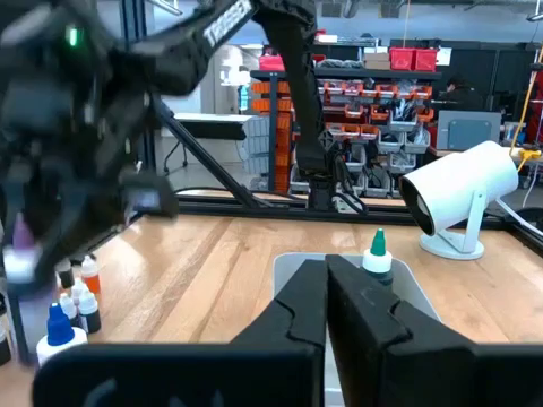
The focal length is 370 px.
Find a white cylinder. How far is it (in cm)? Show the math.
Position in the image: (439, 185)
Edge pixels: (447, 156), (470, 205)
Span in the image = sqrt((470 - 447)^2 + (205 - 156)^2) = 54 px
Real span ≈ 8.6 cm
Distance from the camera = focal length * real span / span in the image = 370 * 8.6 / 54 = 58.9 cm
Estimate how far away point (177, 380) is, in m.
0.036
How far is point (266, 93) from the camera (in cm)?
256.7
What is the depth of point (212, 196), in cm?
81.0
